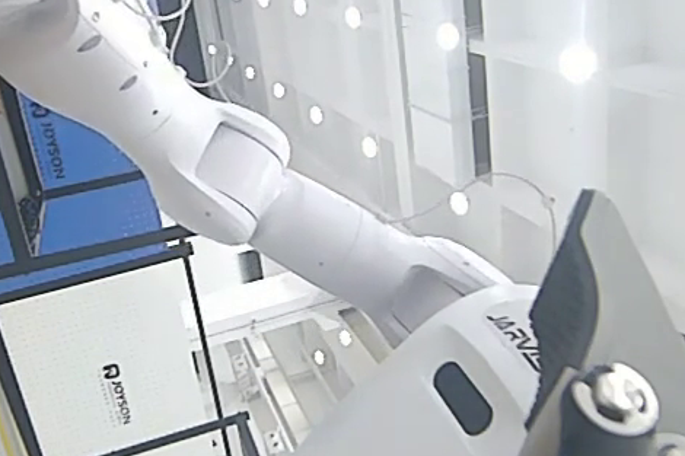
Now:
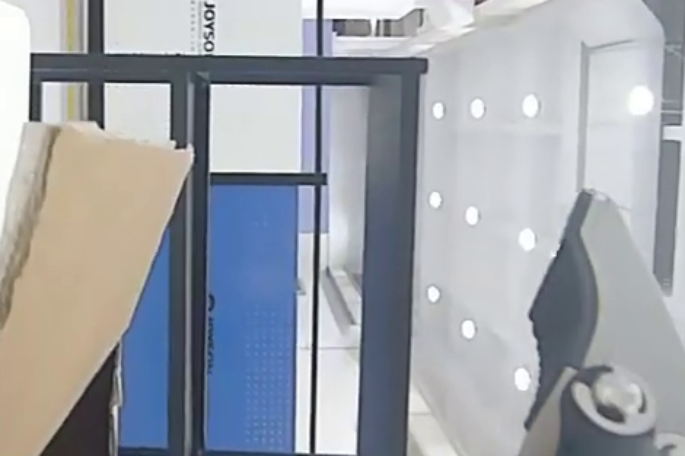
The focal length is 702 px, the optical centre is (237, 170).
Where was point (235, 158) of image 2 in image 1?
out of view
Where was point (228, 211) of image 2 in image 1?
hidden
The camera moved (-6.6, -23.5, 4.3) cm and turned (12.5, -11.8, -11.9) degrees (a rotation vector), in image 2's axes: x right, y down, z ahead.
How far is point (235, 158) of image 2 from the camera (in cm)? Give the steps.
Match in image 1: out of view, so can't triangulate
Depth ≈ 323.8 cm
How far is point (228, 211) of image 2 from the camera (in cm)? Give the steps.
Match in image 1: hidden, so can't triangulate
Depth ≈ 321.9 cm
